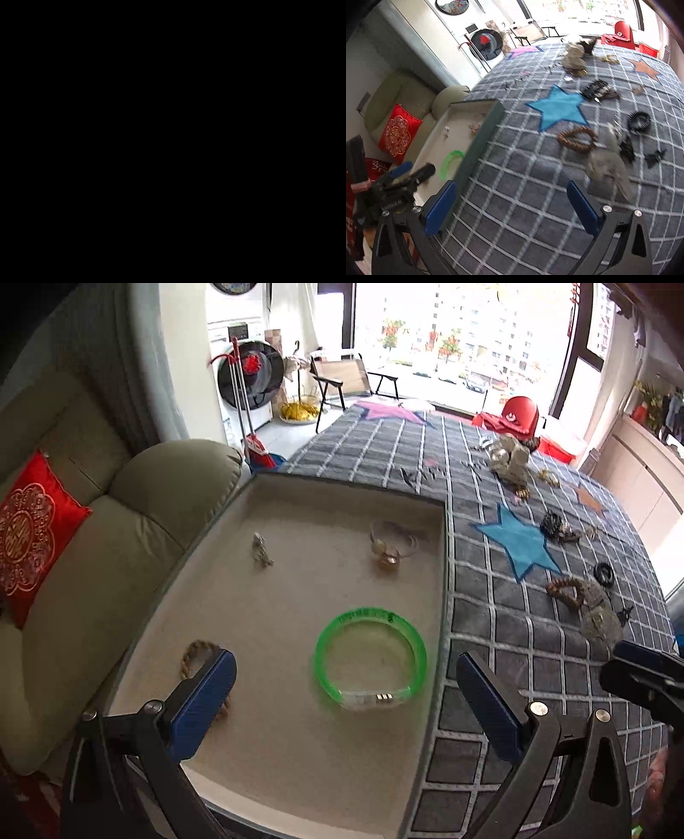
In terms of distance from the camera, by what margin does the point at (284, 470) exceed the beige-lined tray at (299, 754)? Approx. 19.5 cm.
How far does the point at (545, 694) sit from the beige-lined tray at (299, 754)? Approx. 20.3 cm.
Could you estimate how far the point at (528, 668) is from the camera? Approx. 17.7 cm.
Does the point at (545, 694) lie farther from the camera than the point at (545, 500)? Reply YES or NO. NO.
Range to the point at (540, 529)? Approx. 28.4 cm.
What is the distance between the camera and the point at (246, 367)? Approx. 115.3 cm.
